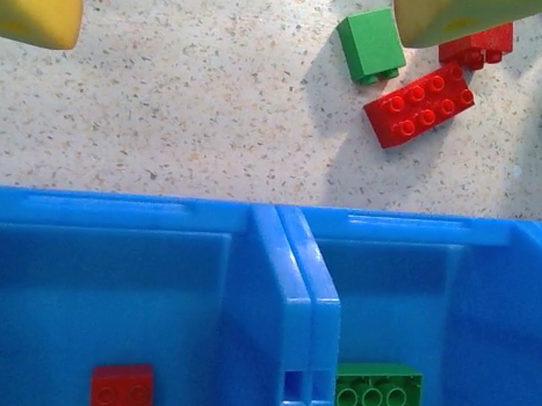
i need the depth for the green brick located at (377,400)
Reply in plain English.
The depth at the green brick located at (377,400) is 10.8 inches.
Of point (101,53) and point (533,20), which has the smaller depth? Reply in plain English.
Of point (533,20) and point (101,53), the one nearer the lens is point (101,53).
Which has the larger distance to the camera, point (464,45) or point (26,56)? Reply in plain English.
In terms of distance to the camera, between point (464,45) and point (26,56) the larger belongs to point (464,45).
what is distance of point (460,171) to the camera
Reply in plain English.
The distance from the camera to point (460,171) is 12.5 inches.
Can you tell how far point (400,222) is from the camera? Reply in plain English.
The depth at point (400,222) is 9.6 inches.
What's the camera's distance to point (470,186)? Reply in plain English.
Relative to the camera, point (470,186) sits at a depth of 12.6 inches.
